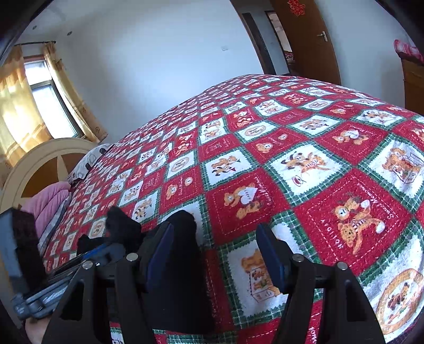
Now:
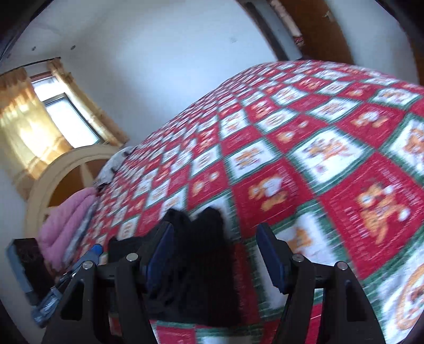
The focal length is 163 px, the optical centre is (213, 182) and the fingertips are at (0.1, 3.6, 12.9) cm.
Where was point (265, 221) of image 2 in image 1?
[239, 228]
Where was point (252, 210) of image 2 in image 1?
[227, 217]
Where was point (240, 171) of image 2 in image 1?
[216, 177]
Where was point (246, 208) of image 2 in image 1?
[221, 215]
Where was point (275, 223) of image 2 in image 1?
[250, 231]
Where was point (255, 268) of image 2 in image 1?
[228, 275]
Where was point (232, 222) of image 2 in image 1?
[204, 228]
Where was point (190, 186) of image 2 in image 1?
[164, 189]
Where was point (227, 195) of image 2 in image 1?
[201, 201]
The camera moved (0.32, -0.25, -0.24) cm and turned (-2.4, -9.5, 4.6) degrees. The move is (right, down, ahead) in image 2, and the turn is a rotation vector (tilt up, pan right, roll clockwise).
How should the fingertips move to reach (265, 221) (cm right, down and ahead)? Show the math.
Match in image 1: (239, 228)
Lens distortion: small
Corrected for the turn = (239, 228) rotated by (2.4, 9.5, -4.6) degrees = (271, 219)
Disparity in x = 271 - 265 = 6 px, too small to triangulate
Depth by eye ~ 17.4 cm
Right of the camera ~ 5.9 cm
Down from the camera ~ 4.4 cm
From the fingertips = (right, down, depth) - fingertips = (5.9, 4.4, 17.4) - (0.1, 3.6, 12.9) = (5.8, 0.8, 4.5) cm
Between the fingers? no
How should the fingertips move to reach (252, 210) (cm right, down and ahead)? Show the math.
Match in image 1: (227, 217)
Lens distortion: small
Corrected for the turn = (227, 217) rotated by (2.4, 9.5, -4.6) degrees = (257, 208)
Disparity in x = 257 - 252 = 5 px, too small to triangulate
Depth by eye ~ 19.6 cm
Right of the camera ~ 4.9 cm
Down from the camera ~ 3.6 cm
From the fingertips = (right, down, depth) - fingertips = (4.9, 3.6, 19.6) - (0.1, 3.6, 12.9) = (4.8, 0.0, 6.7) cm
Between the fingers? no
